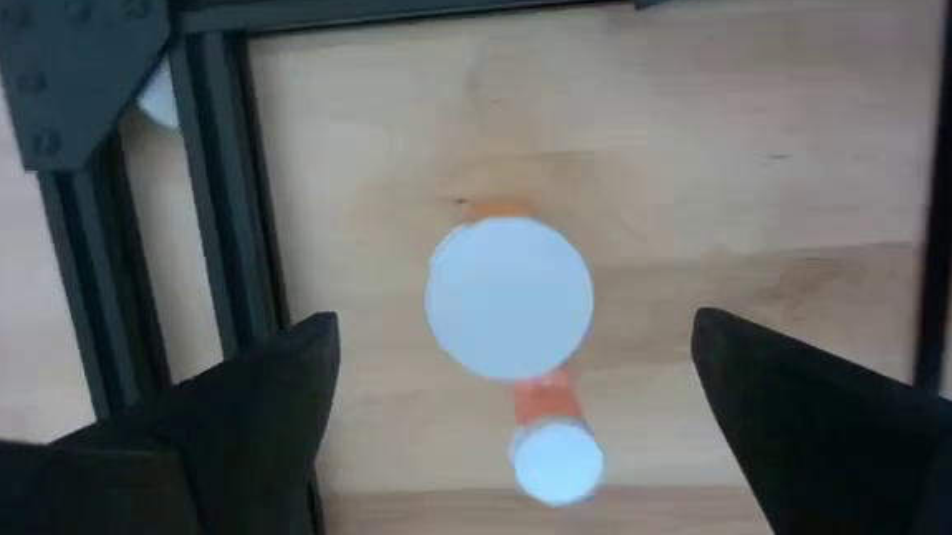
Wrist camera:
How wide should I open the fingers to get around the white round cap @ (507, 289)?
43 millimeters

